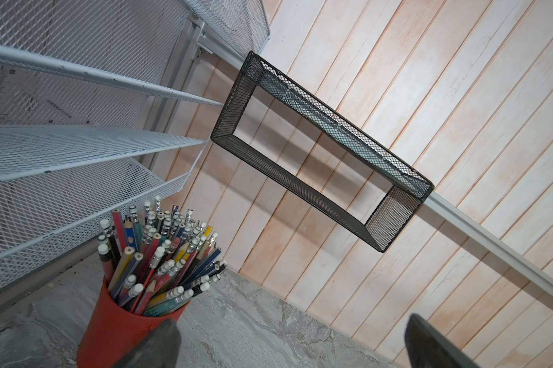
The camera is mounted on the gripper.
> Where does the pencil cup at [106, 323] sit laterally compared with the fingertips? Report lengths in cm. No need to be exact.
Left by 18 cm
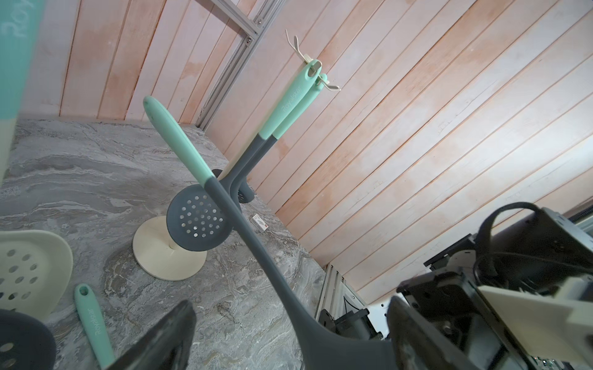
> Where does the cream rack at [170, 256] sit laterally compared with the fingertips? Report lengths in cm. No need to be exact.
Left by 23 cm
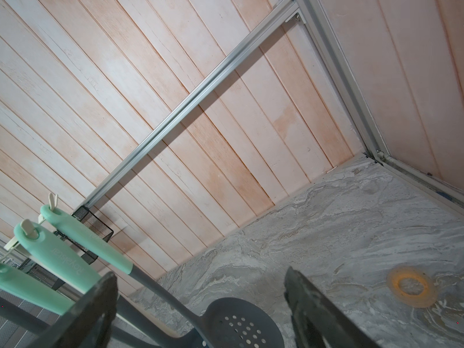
> Where does the mint handle sit laterally compared with the fingertips? Report lengths in cm. No need to be exact.
Left by 14 cm
